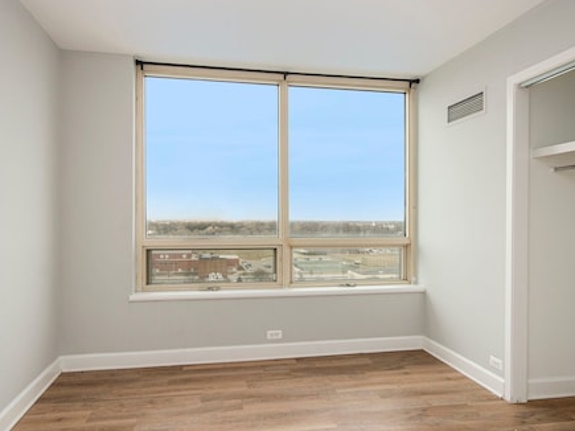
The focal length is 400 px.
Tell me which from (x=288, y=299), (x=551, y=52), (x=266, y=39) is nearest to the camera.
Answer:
(x=551, y=52)

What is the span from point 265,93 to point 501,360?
10.2ft

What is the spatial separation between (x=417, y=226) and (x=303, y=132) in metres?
1.56

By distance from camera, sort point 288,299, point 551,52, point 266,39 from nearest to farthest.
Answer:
1. point 551,52
2. point 266,39
3. point 288,299

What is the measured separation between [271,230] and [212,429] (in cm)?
196

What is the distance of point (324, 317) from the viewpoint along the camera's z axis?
3.89 m

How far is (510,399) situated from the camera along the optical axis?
9.38 feet

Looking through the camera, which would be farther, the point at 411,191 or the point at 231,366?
the point at 411,191

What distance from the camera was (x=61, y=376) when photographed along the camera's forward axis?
3303 mm

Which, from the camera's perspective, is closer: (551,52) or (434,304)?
(551,52)

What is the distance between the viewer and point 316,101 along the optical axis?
408 centimetres

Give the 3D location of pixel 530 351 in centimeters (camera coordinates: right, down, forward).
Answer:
(177, 99, 290)

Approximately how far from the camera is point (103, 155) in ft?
11.3

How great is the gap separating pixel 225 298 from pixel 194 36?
2.26 metres

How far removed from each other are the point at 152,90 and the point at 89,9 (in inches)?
42.3

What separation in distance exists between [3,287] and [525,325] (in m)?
3.50

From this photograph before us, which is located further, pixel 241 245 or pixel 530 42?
pixel 241 245

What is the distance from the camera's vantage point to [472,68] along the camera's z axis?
3.33m

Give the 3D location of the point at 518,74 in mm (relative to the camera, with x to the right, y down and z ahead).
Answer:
(1621, -987, 2784)

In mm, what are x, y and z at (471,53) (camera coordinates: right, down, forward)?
(1551, -1367, 3349)

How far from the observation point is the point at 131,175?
351 cm

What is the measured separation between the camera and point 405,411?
273 cm

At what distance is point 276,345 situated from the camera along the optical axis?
12.4 feet
